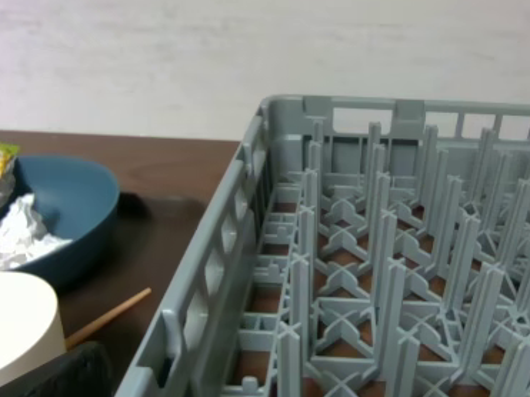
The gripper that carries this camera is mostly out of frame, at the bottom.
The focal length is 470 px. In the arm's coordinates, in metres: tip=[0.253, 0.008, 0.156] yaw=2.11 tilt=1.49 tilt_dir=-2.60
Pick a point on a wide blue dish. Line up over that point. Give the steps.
Wide blue dish: pixel (72, 183)
Where the gripper would land: below the picture
Offset right in the picture ≈ -0.239 m
Offset up in the picture ≈ 0.317 m
Picture right, in the arm's axes = (cos(yaw), sin(yaw)) = (cos(2.11), sin(2.11)) = (-0.513, 0.858)
Picture up, in the arm's axes = (-sin(yaw), cos(yaw)) = (-0.858, -0.513)
Move = offset right × picture right + offset up × picture up = -0.239 × (-0.513, 0.858) + 0.317 × (-0.858, -0.513) = (-0.149, -0.368) m
New position = tip + move = (0.253, 0.008) + (-0.149, -0.368) = (0.104, -0.360) m
Distance to move = √((-0.149)² + (-0.368)²) = 0.397 m
Lined up already (within 0.02 m)? 0.397 ≥ 0.02, so no
